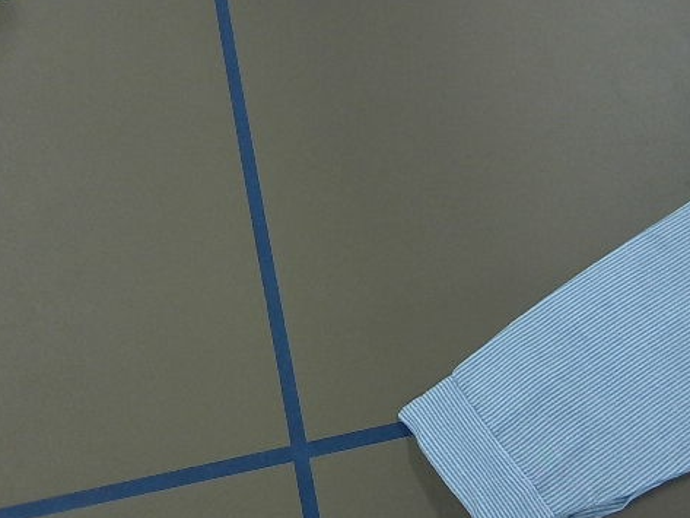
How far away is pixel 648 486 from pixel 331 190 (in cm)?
28.3

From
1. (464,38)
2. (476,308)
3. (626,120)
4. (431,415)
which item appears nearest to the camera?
(431,415)

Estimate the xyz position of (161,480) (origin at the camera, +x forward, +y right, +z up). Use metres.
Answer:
(0.423, -0.115, -0.139)

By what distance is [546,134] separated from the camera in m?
0.495

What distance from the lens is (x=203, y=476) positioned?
0.423 meters

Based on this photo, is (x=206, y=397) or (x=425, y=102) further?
(x=425, y=102)

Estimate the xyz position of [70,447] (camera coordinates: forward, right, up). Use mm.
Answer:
(434, -175, -120)

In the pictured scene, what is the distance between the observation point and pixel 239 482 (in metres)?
0.420

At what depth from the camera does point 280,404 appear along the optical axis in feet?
1.431

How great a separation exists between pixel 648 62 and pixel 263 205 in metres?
0.308

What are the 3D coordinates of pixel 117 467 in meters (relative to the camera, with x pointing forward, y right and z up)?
(0.428, -0.144, -0.132)

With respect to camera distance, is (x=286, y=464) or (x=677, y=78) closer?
(x=286, y=464)

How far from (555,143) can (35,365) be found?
0.391 meters

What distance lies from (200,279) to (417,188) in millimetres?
165

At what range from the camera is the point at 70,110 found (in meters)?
0.524

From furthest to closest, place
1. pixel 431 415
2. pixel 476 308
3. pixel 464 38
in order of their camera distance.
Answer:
pixel 464 38
pixel 476 308
pixel 431 415

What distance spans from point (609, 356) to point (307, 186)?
9.32 inches

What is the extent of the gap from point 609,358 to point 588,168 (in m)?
0.138

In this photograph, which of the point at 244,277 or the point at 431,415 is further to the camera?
the point at 244,277

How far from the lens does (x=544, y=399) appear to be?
0.422 m

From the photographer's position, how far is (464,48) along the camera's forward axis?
524 mm

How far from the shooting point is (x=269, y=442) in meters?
0.428

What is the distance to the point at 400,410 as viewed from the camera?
42.9 cm
